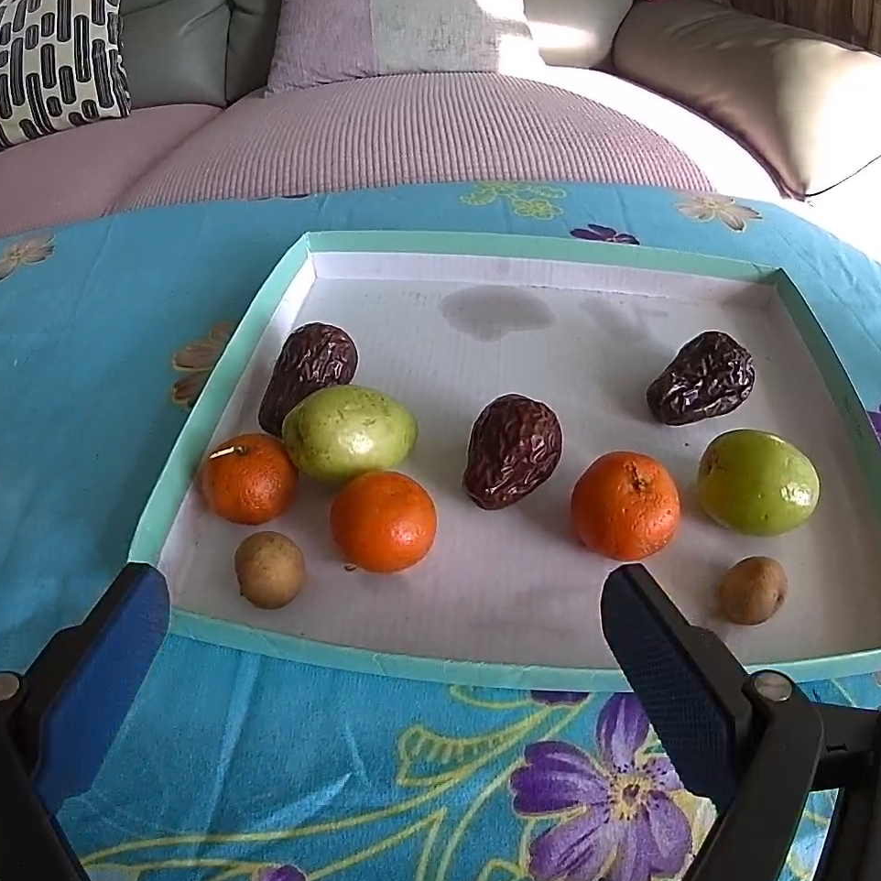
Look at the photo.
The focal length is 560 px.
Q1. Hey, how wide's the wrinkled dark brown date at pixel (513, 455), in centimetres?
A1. 3.3cm

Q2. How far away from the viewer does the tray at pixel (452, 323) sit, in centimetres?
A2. 29.0cm

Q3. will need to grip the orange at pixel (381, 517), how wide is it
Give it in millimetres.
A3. 35mm

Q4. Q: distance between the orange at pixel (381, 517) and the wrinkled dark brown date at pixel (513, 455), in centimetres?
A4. 5.3cm

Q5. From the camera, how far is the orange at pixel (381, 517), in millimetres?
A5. 178mm

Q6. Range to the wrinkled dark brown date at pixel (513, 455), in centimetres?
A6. 19.6cm

